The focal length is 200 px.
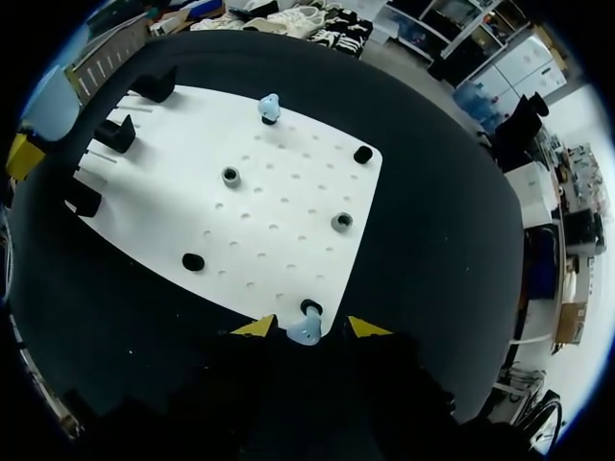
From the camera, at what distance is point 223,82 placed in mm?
145

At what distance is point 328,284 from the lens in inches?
5.27

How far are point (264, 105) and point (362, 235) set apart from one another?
0.387 ft

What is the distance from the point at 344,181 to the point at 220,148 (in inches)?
3.84

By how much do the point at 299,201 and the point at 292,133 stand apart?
5.8cm

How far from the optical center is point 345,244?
140mm

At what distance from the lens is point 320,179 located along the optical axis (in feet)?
0.47

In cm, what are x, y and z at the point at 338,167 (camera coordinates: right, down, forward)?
(2.1, -5.6, 14.7)

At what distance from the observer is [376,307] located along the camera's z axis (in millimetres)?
148

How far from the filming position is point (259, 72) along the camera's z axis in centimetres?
15.6

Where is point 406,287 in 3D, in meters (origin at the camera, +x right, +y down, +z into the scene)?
(0.081, 0.040, 0.157)

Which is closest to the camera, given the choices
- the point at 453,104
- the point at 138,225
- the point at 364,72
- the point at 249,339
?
the point at 249,339

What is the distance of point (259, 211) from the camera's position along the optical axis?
130 millimetres

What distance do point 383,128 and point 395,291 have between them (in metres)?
0.16

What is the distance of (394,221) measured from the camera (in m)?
0.16

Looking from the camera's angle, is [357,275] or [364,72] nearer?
[357,275]

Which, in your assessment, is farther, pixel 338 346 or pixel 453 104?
pixel 453 104
